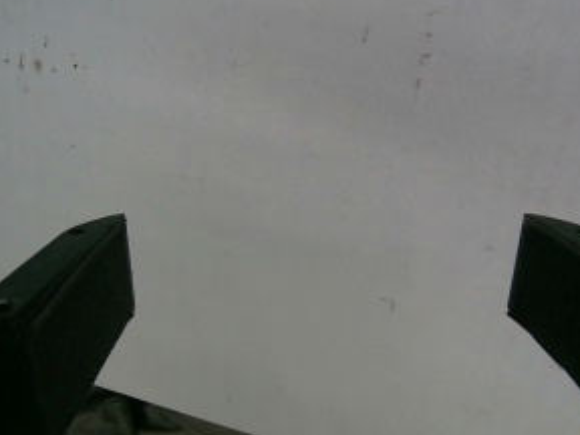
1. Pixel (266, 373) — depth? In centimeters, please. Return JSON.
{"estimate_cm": 24.3}
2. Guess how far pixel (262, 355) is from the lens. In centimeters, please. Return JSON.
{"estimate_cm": 24.1}
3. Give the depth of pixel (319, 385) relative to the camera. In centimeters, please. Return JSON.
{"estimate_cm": 23.8}
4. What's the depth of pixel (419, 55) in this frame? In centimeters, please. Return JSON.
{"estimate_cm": 19.1}
